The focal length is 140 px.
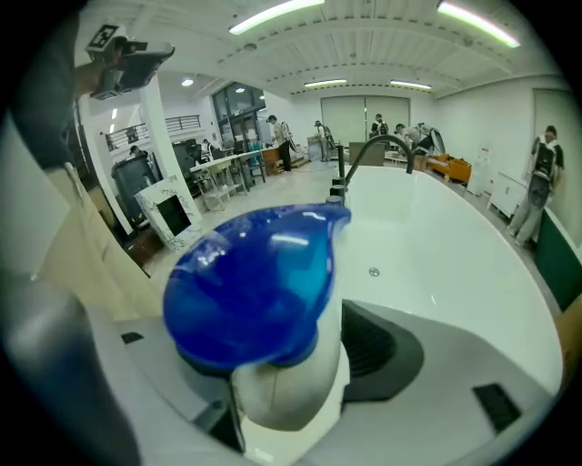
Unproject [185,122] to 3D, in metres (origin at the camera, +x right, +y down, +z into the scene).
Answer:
(-5.688, -5.803, 4.932)

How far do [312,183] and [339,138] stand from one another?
146.40 inches

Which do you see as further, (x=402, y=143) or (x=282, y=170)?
(x=282, y=170)

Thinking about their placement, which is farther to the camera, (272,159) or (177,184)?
(272,159)

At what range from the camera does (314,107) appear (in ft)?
13.699

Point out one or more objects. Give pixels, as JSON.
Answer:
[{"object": "blue teardrop cap", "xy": [255, 284]}]

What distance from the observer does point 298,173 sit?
3.543 meters

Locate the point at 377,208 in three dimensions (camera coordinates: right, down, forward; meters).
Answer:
(0.711, -0.200, 1.052)

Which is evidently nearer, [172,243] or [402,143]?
[402,143]

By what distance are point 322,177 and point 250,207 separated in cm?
179.6

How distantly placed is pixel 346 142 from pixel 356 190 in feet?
16.828

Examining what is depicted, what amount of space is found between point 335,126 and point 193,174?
5.268 meters

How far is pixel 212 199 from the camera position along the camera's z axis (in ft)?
7.518

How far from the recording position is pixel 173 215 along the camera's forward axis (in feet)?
4.106

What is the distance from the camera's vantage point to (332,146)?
4.555 metres

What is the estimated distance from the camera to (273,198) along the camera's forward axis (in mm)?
2231

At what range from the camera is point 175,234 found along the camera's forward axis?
4.238 feet

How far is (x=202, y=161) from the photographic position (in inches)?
104.02
